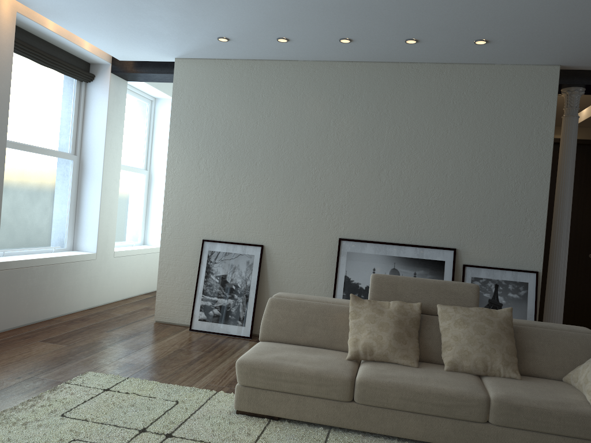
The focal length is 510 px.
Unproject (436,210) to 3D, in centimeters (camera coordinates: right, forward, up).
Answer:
(142, 518, 11)

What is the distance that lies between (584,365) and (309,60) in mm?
3833

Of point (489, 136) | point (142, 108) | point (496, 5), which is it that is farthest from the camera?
point (142, 108)

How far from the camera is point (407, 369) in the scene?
3342 millimetres

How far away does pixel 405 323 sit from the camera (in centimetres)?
356

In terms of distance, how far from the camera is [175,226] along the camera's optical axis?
18.9 feet

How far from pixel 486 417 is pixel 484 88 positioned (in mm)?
3337

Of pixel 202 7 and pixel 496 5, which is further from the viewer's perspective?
pixel 202 7

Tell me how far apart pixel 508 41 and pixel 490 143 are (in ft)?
3.35

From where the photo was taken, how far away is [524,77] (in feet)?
16.5

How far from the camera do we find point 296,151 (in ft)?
18.0

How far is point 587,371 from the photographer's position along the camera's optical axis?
10.1 feet

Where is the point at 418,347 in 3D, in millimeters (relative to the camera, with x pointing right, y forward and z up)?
(843, 3501, -863)

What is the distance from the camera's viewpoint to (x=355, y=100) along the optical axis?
536 centimetres

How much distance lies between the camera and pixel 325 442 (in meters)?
3.01

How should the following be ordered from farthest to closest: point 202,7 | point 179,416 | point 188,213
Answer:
point 188,213
point 202,7
point 179,416

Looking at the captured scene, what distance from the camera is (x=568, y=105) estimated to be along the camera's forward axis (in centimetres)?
534

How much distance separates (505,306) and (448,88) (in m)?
2.23

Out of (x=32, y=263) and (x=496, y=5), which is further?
(x=32, y=263)

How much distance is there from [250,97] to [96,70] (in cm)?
214

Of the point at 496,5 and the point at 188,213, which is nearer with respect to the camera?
the point at 496,5

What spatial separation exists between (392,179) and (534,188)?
4.50 feet

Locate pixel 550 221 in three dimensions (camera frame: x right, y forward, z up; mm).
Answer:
(3858, 7749, 4)
